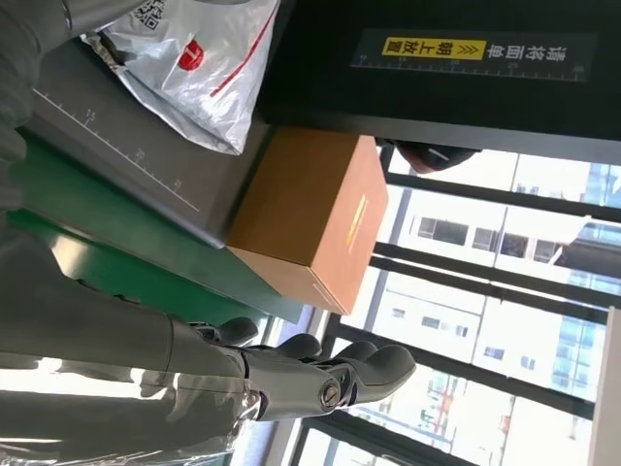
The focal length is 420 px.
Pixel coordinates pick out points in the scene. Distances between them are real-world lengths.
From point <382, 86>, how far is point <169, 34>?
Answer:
Approximately 0.216 meters.
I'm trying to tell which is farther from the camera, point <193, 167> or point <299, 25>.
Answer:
point <299, 25>
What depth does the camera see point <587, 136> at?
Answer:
0.337 meters.
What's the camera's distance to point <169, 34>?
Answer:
Maybe 0.264 meters.
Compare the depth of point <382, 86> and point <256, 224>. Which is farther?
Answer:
Point <256, 224> is the more distant one.
